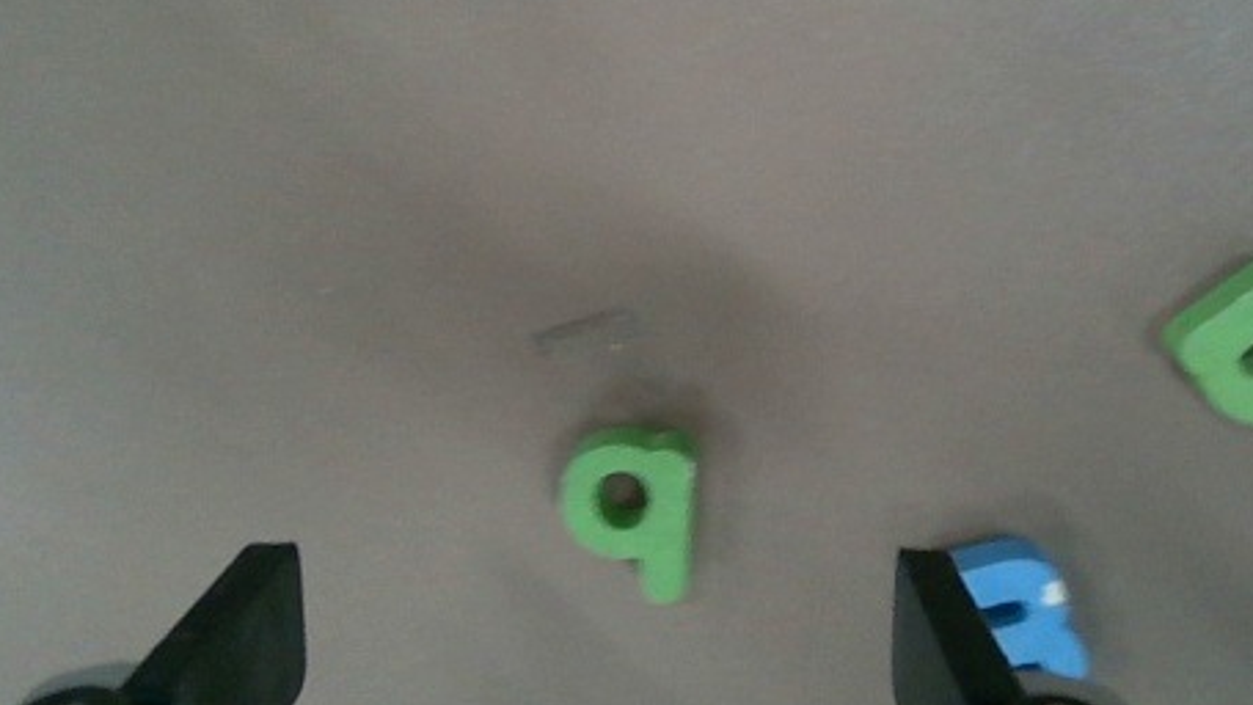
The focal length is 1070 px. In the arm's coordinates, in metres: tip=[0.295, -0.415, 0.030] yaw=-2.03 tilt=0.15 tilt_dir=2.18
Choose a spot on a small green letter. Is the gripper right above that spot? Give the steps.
Small green letter: at (620, 530)
Spot straight below the gripper: (623, 500)
Error right in the picture: about 0.000 m
Error up in the picture: about -0.004 m
Picture right, in the arm's axes = (cos(yaw), sin(yaw)) = (cos(-2.03), sin(-2.03)) = (-0.443, -0.896)
Picture up, in the arm's axes = (-sin(yaw), cos(yaw)) = (0.896, -0.443)
Move = error right * picture right + error up * picture up = 0.000 * (-0.443, -0.896) + (-0.004) * (0.896, -0.443) = (-0.004, 0.002) m
New position = tip + move = (0.295, -0.415) + (-0.004, 0.002) = (0.291, -0.413) m
Length of the move = sqrt((-0.004)^2 + 0.002^2) = 0.004 m
Lined up (within 0.02 m)? 0.004 < 0.02, so yes
